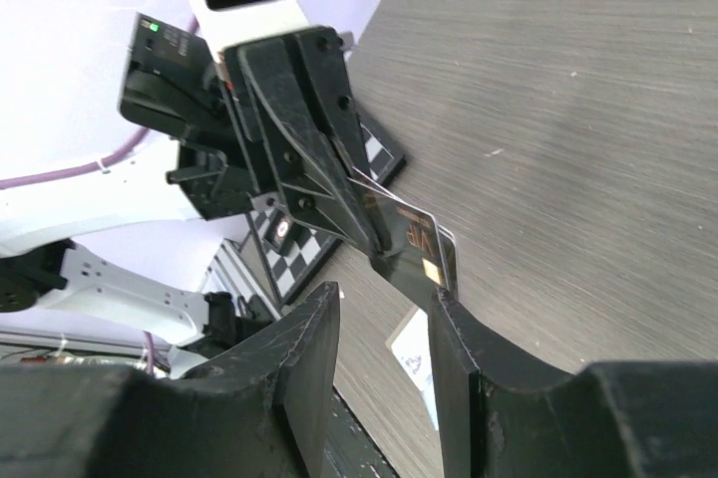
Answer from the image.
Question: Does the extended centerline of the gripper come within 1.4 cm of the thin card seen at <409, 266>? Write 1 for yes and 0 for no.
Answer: 0

